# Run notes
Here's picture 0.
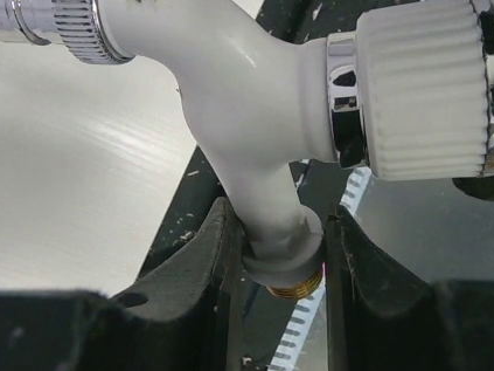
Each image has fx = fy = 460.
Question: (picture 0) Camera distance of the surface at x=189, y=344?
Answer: 0.054 metres

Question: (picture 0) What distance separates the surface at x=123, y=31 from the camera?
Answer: 0.088 metres

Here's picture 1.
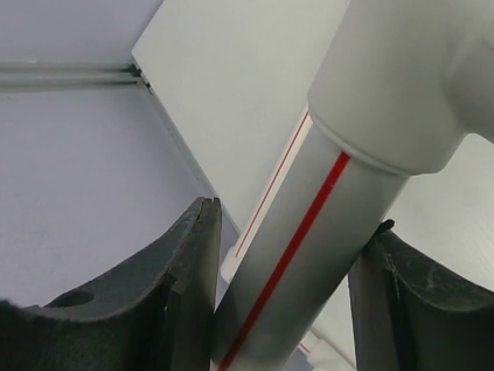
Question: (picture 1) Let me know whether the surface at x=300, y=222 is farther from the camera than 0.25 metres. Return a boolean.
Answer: false

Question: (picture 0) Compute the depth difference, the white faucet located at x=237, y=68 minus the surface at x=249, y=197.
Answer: -0.024 metres

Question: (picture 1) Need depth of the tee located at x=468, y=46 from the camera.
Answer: 0.079 metres

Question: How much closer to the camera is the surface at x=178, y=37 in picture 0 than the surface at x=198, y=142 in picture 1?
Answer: 0.586 metres

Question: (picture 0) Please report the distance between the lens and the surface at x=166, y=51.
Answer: 0.090 metres

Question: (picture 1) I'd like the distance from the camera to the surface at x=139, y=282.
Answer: 0.082 metres

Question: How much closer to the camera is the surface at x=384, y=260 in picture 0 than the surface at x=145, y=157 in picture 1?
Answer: 0.622 metres

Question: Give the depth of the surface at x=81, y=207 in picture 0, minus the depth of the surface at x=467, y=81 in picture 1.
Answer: 0.245 metres

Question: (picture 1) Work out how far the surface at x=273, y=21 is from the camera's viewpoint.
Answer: 0.548 metres

